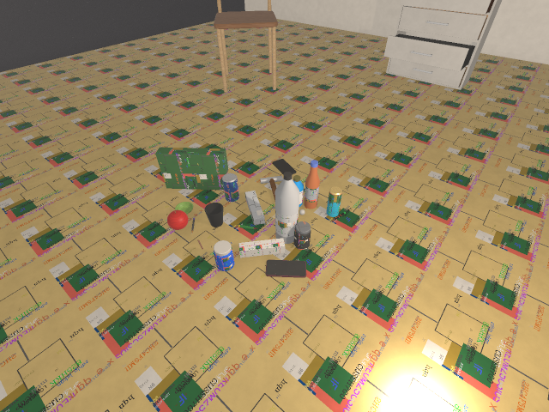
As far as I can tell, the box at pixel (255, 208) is 1300 millimetres from the camera.
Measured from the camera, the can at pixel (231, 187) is 1326 millimetres away.
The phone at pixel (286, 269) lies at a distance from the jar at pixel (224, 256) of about 230 millimetres.
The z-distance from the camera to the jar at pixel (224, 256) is 1048 millimetres.
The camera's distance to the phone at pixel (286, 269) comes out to 1102 millimetres.
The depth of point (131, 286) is 1066 millimetres.
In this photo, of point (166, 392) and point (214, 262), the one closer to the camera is point (166, 392).
